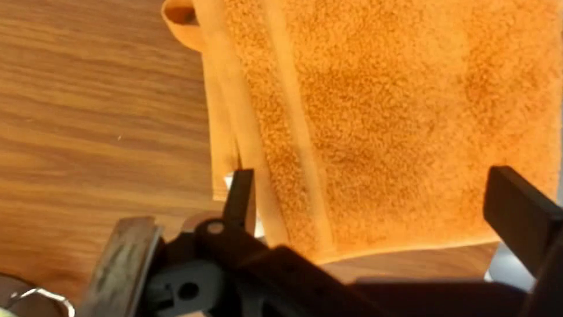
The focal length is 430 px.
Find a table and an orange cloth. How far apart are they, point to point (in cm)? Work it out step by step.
Table: at (69, 74), depth ~ 22.0 cm
Orange cloth: at (418, 104), depth ~ 19.2 cm
Difference across the image ~ 17.3 cm
Depth difference = 22.0 - 19.2 = 2.8 cm
Straight-line distance = sqrt(difference across the image**2 + depth difference**2) = sqrt(17.3**2 + 2.8**2) = 17.5 cm
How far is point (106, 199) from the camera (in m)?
0.26
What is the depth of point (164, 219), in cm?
26.9
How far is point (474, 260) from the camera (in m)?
0.32
